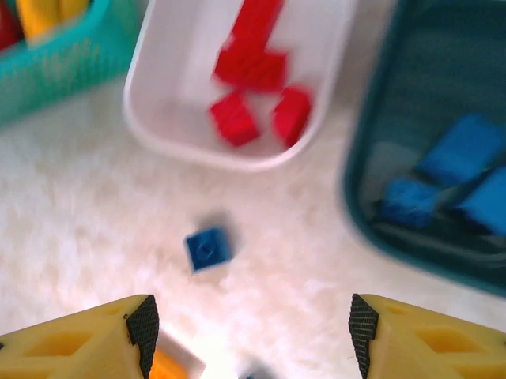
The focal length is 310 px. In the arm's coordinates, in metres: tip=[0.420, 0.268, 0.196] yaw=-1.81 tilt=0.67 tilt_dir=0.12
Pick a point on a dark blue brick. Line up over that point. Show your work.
Dark blue brick: at (208, 248)
Where the gripper would land: (308, 269)
Offset right in the image ≈ -0.083 m
Offset up in the image ≈ 0.018 m
Image right, in the arm's axes = (cos(yaw), sin(yaw)) = (cos(-1.81), sin(-1.81)) = (-0.237, -0.972)
Image up, in the arm's axes = (-sin(yaw), cos(yaw)) = (0.972, -0.237)
Move = offset right × image right + offset up × image up = -0.083 × (-0.237, -0.972) + 0.018 × (0.972, -0.237) = (0.037, 0.076) m
New position = tip + move = (0.420, 0.268) + (0.037, 0.076) = (0.457, 0.344) m
Distance to move = √(0.037² + 0.076²) = 0.085 m
Lined up to begin with (within 0.02 m)? 0.085 ≥ 0.02, so no
